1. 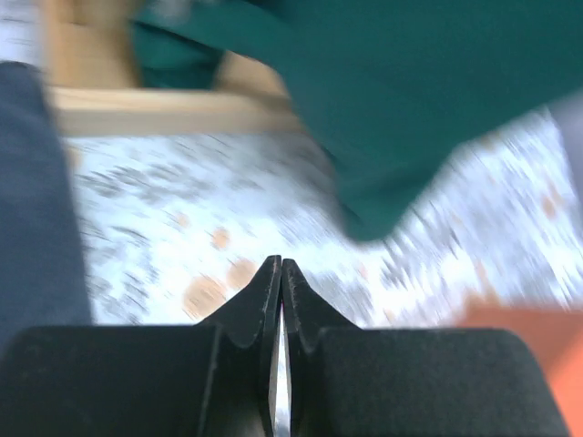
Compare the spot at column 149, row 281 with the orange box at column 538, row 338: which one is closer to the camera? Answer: That would be the spot at column 149, row 281.
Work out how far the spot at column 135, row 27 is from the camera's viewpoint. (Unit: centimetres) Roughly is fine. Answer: I'd say 27 centimeters.
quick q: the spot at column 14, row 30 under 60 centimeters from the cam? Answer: yes
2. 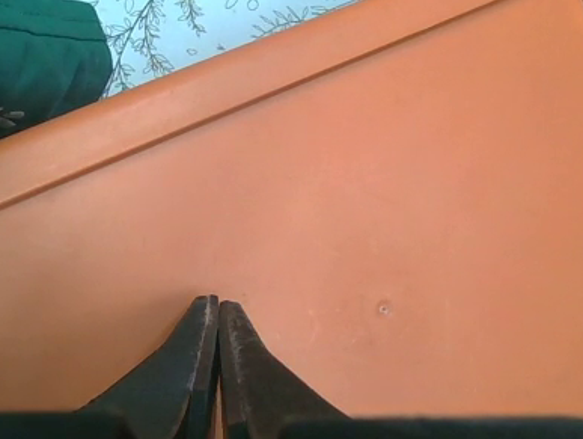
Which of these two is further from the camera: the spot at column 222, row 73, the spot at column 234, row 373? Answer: Probably the spot at column 222, row 73.
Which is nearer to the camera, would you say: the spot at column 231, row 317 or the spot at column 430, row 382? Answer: That would be the spot at column 231, row 317.
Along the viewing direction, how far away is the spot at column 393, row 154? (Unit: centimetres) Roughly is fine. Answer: About 17 centimeters.
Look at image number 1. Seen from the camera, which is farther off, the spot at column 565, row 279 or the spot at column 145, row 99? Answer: The spot at column 565, row 279 is deeper.
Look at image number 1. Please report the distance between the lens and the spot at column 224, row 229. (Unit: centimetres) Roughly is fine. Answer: 33 centimeters or so.
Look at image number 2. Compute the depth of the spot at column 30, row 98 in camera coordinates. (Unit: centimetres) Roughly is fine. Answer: Roughly 16 centimeters.
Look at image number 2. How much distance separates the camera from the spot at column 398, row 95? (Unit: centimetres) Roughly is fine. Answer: I'd estimate 17 centimeters.
